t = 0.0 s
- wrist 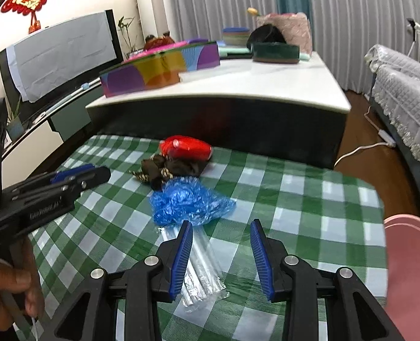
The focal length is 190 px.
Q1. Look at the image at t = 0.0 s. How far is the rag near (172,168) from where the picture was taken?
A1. approximately 244 mm

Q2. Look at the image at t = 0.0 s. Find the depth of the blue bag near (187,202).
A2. approximately 205 mm

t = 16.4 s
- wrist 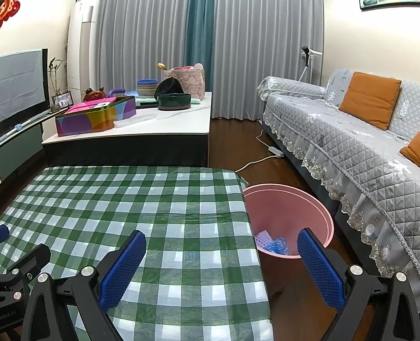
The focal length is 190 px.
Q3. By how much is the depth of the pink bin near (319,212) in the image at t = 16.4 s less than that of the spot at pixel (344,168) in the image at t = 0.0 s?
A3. 230 mm

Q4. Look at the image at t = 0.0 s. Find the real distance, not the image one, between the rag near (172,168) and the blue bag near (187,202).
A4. approximately 59 mm

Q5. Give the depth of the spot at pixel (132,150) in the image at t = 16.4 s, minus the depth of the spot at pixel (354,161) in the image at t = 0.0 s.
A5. -195 mm

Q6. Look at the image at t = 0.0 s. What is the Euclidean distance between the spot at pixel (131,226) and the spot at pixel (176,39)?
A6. approximately 2179 mm

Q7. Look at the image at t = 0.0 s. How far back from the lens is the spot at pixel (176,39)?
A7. approximately 1719 mm

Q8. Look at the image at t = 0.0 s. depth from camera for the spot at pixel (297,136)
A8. approximately 229 mm

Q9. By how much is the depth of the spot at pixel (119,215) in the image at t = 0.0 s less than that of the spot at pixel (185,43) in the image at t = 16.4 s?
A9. 1570 mm

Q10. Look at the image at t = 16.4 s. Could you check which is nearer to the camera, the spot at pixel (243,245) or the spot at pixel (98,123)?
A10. the spot at pixel (243,245)

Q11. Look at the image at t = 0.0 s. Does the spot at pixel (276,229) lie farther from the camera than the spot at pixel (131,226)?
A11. nope

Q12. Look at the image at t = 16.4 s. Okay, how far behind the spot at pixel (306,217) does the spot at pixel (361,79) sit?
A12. approximately 506 mm

